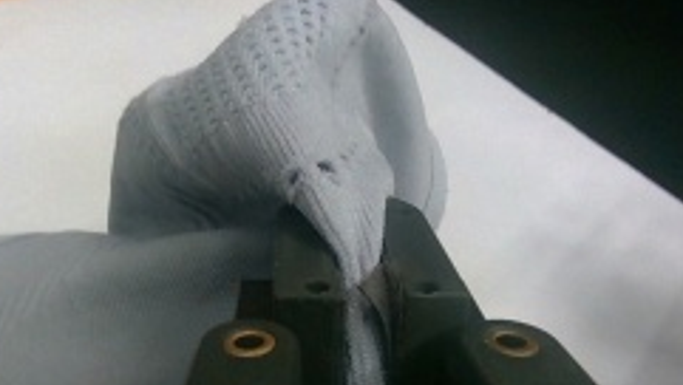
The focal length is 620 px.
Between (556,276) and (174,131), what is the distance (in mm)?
296

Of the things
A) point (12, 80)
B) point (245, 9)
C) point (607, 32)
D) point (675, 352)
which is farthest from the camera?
point (607, 32)

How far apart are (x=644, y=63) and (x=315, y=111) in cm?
68.1

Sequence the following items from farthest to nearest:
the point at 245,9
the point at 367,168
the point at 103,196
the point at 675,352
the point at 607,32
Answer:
the point at 607,32 → the point at 245,9 → the point at 675,352 → the point at 103,196 → the point at 367,168

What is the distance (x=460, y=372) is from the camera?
72 millimetres

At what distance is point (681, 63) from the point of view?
65.8 centimetres

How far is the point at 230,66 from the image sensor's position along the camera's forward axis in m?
0.099

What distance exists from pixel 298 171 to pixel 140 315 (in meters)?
0.039

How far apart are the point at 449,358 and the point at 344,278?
1.9 centimetres

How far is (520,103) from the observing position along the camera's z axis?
49.2 cm

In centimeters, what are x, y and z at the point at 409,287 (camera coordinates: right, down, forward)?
(0.9, 1.3, 8.2)

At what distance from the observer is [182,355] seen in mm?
99

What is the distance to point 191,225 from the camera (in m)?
0.113

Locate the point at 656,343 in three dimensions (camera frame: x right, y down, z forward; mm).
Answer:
(170, 83, 345)

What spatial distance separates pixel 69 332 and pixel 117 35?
0.301 m

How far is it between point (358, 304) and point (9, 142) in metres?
0.244

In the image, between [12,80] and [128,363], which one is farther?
[12,80]

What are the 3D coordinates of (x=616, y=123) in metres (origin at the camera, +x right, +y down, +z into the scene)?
(0.303, -0.076, 0.718)

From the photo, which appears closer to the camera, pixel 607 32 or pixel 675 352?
pixel 675 352

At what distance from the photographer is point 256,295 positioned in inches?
3.44

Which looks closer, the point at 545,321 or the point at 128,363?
the point at 128,363

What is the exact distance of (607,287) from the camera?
366 mm

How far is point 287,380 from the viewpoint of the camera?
6.5 cm
